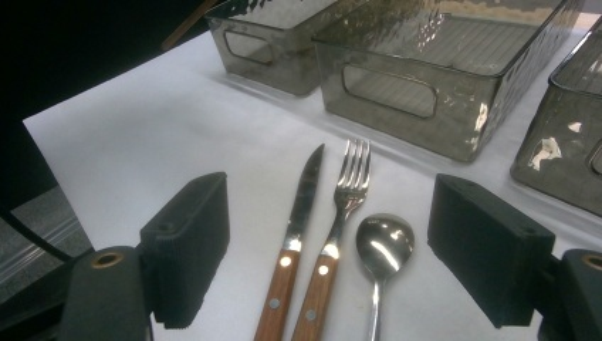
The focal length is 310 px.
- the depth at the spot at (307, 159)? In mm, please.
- 275 mm
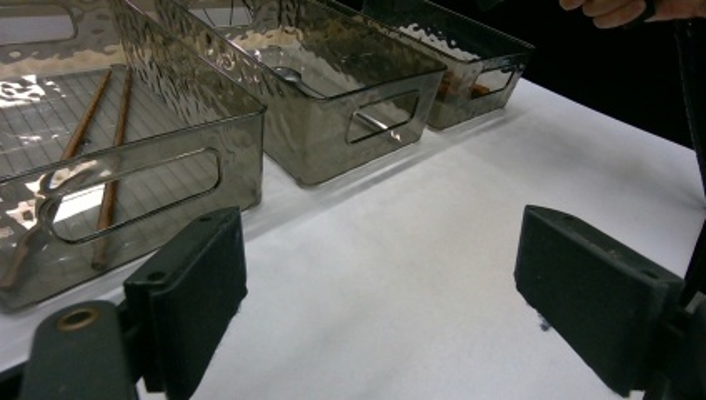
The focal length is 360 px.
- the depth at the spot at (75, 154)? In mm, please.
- 260 mm
